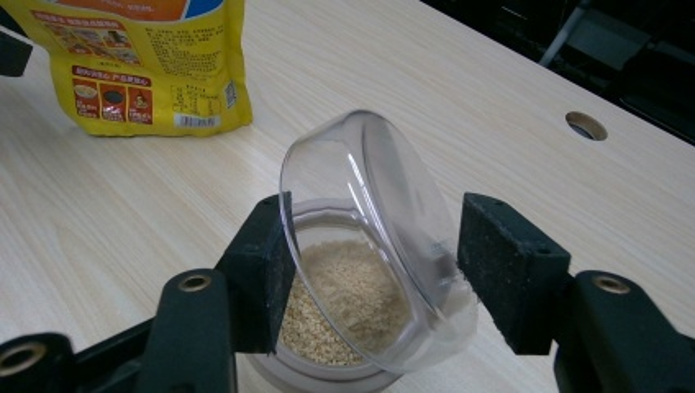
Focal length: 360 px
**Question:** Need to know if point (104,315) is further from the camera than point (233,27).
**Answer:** no

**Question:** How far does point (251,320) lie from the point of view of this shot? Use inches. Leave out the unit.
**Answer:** 2.9

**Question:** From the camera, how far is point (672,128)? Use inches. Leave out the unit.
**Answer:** 35.1

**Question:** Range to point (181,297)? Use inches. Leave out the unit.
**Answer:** 2.5

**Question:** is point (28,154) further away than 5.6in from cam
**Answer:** yes

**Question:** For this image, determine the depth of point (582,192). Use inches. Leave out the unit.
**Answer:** 13.3

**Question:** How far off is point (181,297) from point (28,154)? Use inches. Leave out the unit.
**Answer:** 11.0

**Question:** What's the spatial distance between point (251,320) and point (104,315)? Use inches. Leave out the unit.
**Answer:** 6.9

